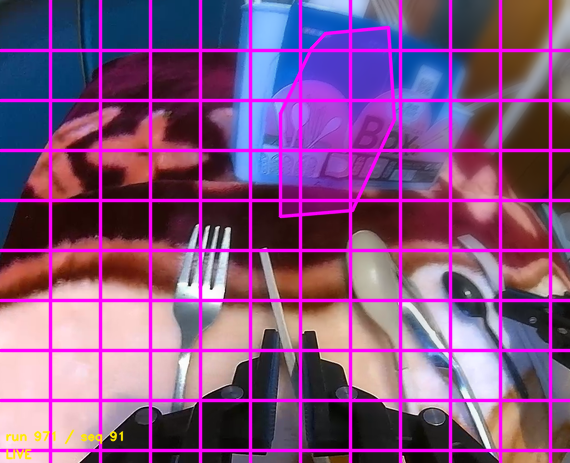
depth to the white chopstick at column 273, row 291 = 13.6 centimeters
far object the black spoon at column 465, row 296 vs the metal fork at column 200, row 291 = the black spoon
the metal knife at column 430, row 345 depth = 13.2 centimeters
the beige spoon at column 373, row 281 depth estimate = 14.4 centimeters
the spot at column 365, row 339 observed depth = 13.2 centimeters
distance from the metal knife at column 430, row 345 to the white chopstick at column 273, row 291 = 9.3 centimeters
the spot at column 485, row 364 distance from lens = 13.2 centimeters
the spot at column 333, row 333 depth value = 13.2 centimeters
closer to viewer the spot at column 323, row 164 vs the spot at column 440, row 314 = the spot at column 440, row 314
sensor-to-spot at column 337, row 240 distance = 16.8 centimeters
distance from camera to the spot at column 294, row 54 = 13.0 centimeters
